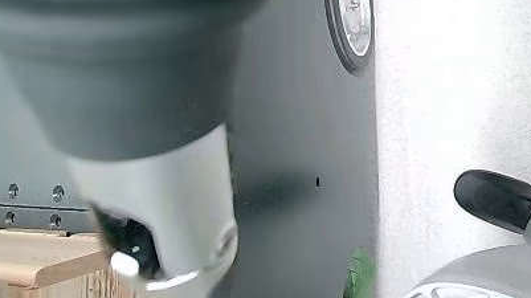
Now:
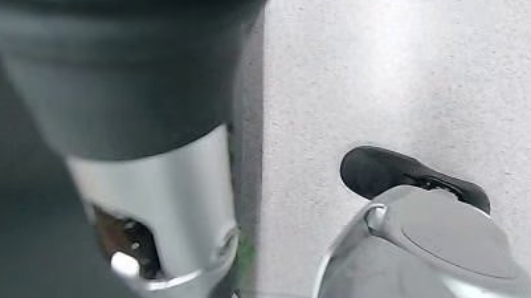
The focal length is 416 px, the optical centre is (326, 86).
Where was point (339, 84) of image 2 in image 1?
[447, 112]
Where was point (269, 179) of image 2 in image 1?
[384, 201]
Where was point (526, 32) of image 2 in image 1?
out of view
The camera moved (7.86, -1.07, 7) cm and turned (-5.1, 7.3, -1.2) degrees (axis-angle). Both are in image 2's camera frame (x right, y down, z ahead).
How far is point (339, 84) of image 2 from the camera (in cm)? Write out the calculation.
Same point in image 1: (447, 112)
Lens distortion: small
Without the rotation = (447, 112) rotated by (5.1, -7.3, 1.2) degrees = (391, 77)
Parallax in x = 391 - 339 = 52 px
Pixels from centre = 391 - 326 = 65 px
Depth = (focal length * move right - pixels from centre * move ahead) / parallax = (416 * 7.86 - 65 * 7) / 52 = (3269.76 - 455) / 52 = 2814.76 / 52 = 54.1 cm
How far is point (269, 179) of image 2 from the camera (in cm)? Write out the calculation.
Same point in image 1: (384, 201)
Lens distortion: small
Without the rotation = (384, 201) rotated by (5.1, -7.3, 1.2) degrees = (328, 162)
Parallax in x = 328 - 269 = 59 px
Pixels from centre = 328 - 326 = 2 px
Depth = (focal length * move right - pixels from centre * move ahead) / parallax = (416 * 7.86 - 2 * 7) / 59 = (3269.76 - 14) / 59 = 3255.76 / 59 = 55.2 cm
